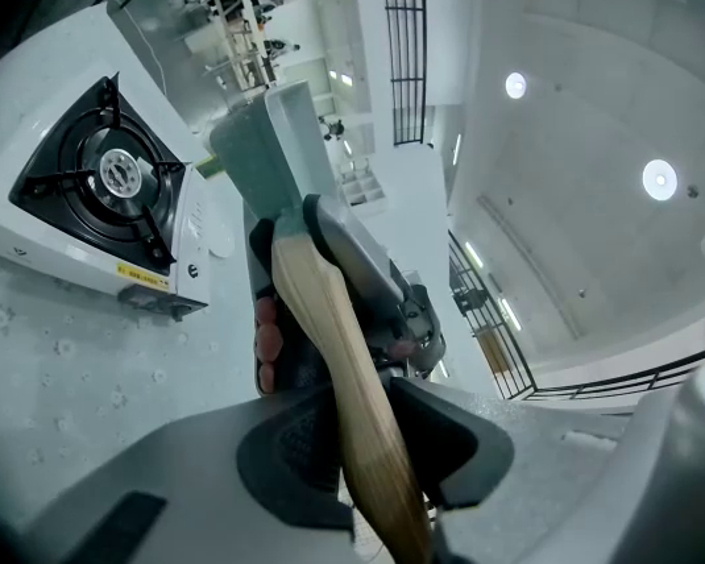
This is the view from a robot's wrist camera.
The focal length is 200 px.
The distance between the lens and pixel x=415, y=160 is 13 feet.
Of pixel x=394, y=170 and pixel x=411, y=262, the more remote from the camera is pixel x=394, y=170.
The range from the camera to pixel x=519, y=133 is 11 feet.
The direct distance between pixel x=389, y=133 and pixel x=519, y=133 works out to 11 feet.
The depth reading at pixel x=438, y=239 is 10 feet.
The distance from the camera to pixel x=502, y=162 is 14 feet.
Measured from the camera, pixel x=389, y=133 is 12 feet away.
